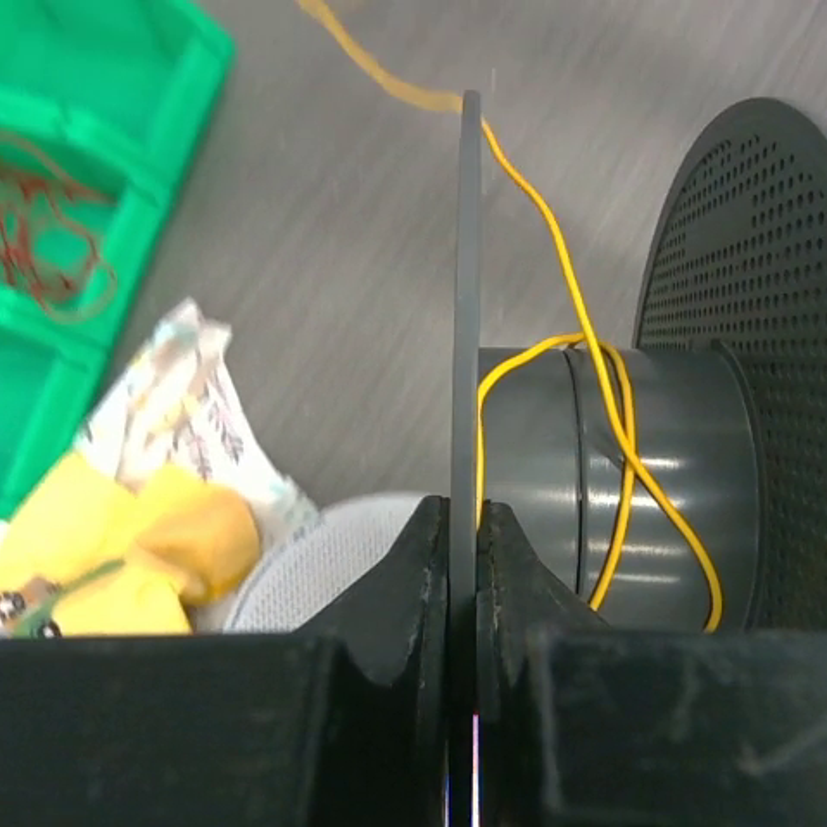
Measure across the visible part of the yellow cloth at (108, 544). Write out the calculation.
True size ≈ 12.9 cm
Edge pixels: (22, 505), (220, 596)
Size in pixels = √((220 - 22)² + (596 - 505)²) = 218 px
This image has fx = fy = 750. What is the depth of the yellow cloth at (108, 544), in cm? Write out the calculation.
Distance from the camera = focal length × true size / size in pixels = 750 × 12.9 / 218 = 44.4 cm
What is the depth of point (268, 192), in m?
0.54
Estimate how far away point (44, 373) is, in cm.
50.4
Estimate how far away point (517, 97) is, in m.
0.57
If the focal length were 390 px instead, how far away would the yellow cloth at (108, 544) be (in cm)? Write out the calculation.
Distance from the camera = focal length × true size / size in pixels = 390 × 12.9 / 218 = 23.1 cm
